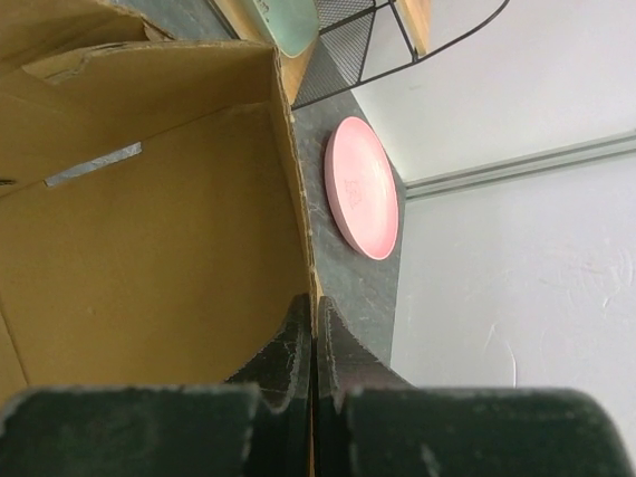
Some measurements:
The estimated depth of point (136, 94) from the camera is 14.1 cm.
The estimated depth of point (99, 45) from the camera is 12.2 cm.
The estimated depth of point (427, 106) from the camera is 71.5 cm.
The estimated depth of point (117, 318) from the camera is 18.6 cm.
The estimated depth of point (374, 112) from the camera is 74.3 cm.
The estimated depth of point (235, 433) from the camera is 3.2 cm.
